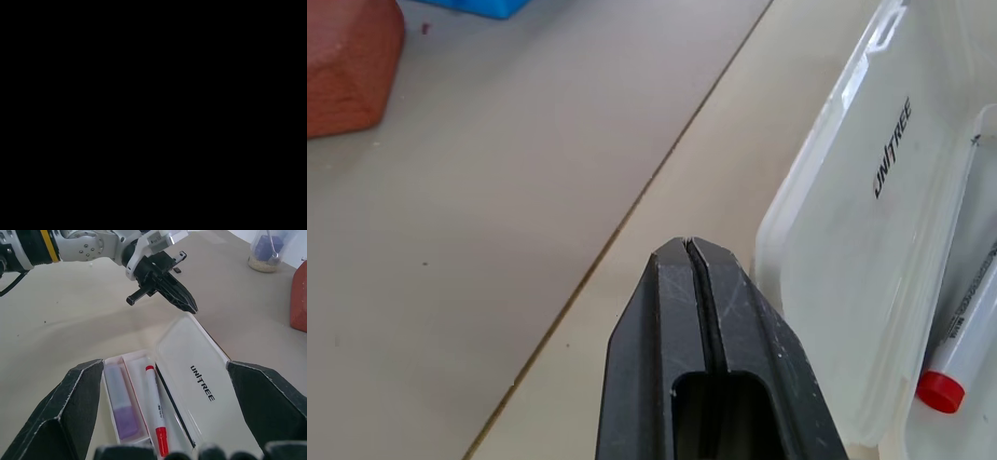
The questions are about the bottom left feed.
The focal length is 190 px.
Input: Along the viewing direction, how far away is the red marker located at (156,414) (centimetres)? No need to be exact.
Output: 25 cm
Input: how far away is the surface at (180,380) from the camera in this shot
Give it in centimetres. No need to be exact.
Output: 27 cm
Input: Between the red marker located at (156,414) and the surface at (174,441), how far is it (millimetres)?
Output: 40 mm
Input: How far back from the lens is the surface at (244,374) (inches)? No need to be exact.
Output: 3 in
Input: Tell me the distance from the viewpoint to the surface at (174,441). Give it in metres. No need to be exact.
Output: 0.24 m
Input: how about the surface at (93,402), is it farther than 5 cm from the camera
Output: yes
